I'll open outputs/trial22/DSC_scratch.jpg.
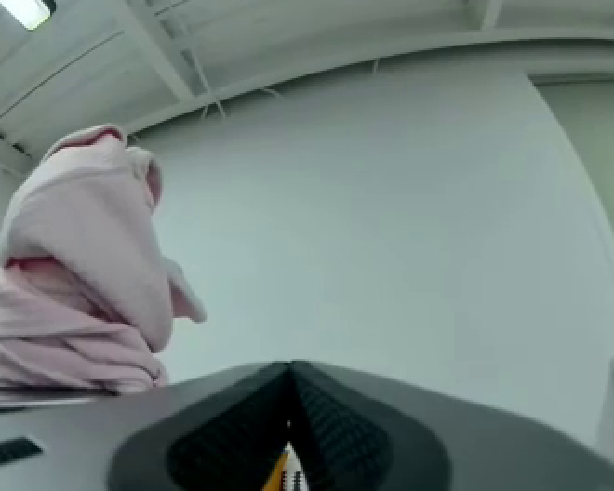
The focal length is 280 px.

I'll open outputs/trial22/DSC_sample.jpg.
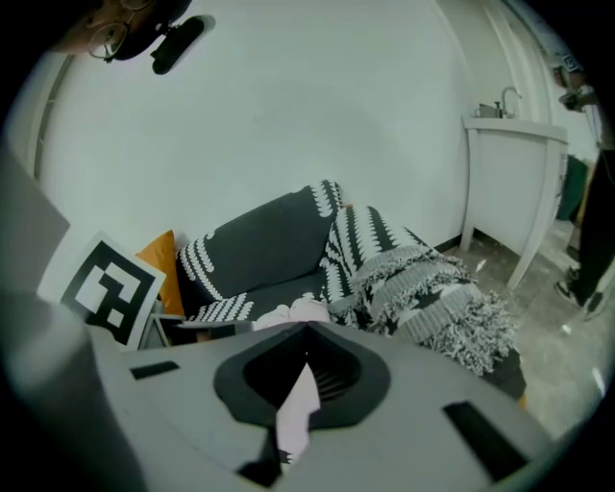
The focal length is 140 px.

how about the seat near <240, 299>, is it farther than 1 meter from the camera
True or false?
False
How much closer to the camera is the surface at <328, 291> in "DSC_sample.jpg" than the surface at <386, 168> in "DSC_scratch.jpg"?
0.90 meters
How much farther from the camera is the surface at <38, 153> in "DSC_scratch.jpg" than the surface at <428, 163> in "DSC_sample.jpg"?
1.18 meters
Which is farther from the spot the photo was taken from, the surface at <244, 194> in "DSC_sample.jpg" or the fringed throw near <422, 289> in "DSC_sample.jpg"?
The surface at <244, 194> in "DSC_sample.jpg"
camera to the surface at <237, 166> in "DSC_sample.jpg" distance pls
0.45 meters
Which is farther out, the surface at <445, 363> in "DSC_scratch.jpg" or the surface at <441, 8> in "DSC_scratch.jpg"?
The surface at <441, 8> in "DSC_scratch.jpg"
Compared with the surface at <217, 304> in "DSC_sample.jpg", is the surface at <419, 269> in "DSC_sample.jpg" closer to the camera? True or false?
True
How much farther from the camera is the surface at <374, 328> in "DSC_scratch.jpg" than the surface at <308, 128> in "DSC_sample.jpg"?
0.69 meters
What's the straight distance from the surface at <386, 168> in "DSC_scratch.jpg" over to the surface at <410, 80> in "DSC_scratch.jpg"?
0.66 meters
